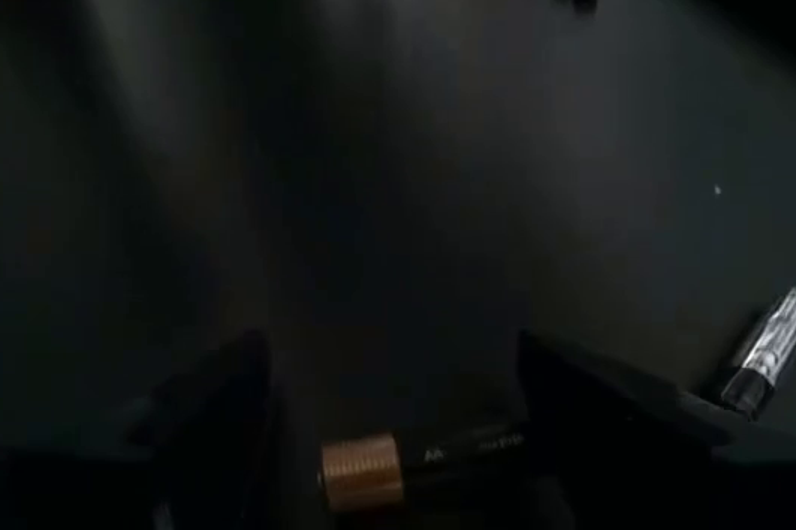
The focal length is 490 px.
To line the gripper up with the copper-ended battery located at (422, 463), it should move one centimetre to the right and two centimetres down.
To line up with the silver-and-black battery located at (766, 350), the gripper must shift right.
